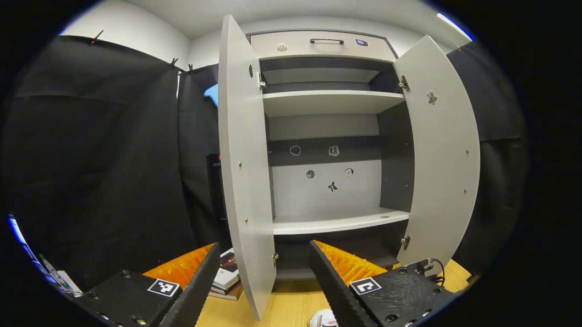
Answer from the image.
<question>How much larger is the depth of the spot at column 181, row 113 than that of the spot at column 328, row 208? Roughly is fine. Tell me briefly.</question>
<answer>Estimated 16 centimeters.</answer>
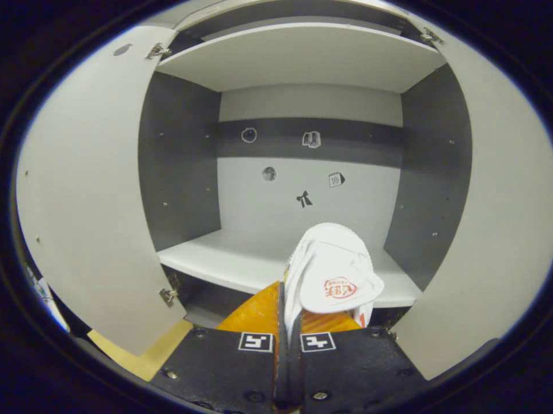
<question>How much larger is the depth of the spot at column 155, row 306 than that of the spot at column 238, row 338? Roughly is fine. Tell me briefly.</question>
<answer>Estimated 20 centimeters.</answer>
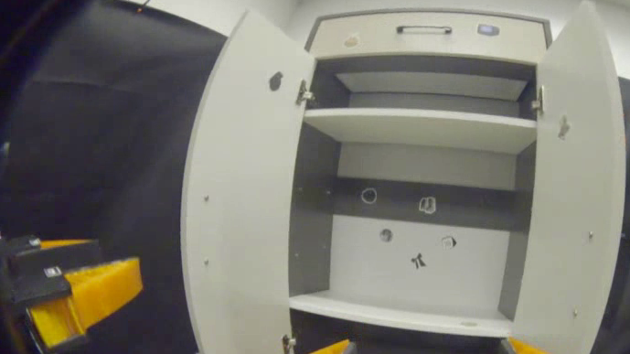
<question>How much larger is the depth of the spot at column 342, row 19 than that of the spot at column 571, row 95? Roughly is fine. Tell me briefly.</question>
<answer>Estimated 35 centimeters.</answer>
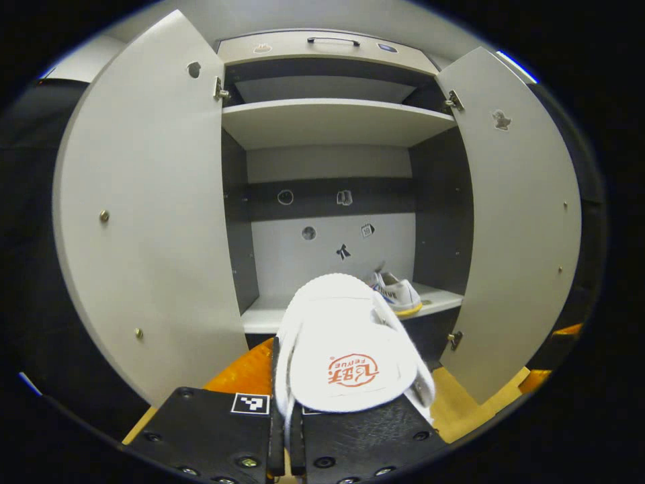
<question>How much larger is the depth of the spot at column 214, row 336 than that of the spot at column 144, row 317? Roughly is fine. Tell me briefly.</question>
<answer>Estimated 12 centimeters.</answer>
